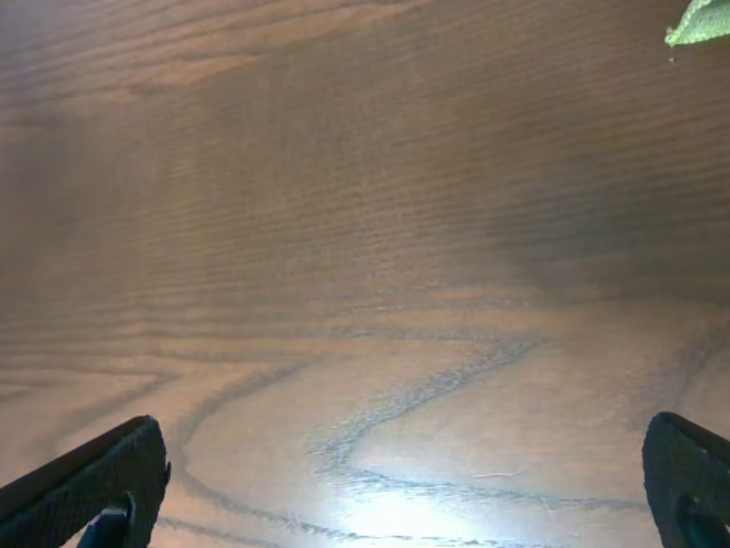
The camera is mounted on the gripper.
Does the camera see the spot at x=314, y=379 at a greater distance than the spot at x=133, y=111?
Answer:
no
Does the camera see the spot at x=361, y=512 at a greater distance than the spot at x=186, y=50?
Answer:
no
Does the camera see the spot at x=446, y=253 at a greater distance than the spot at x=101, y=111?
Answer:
no
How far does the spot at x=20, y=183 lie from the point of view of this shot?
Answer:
14.2 inches
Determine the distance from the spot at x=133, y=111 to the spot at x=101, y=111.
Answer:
1.2 inches
